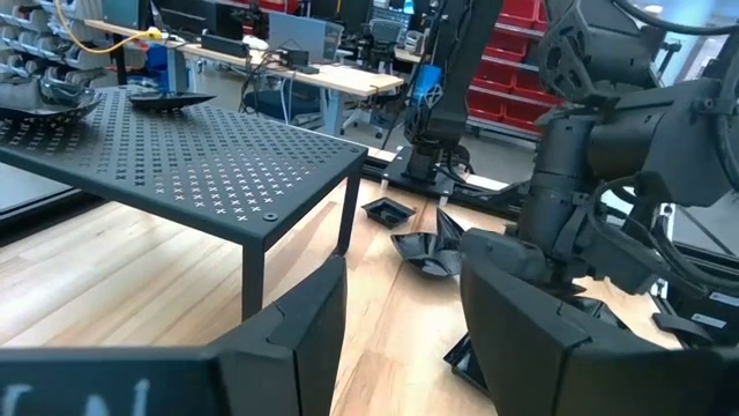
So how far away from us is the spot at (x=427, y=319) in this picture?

39.1 centimetres

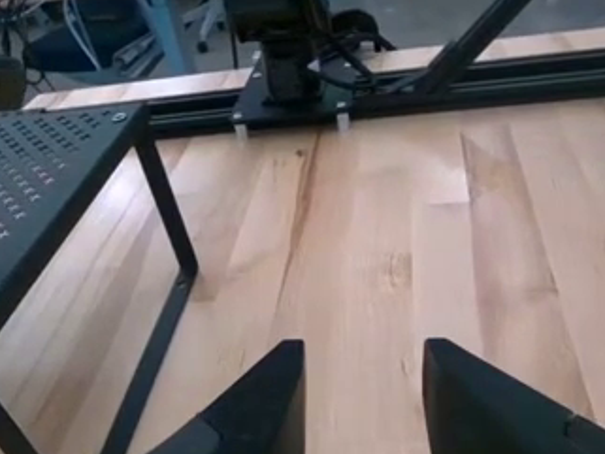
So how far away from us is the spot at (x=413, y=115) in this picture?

63.3 centimetres

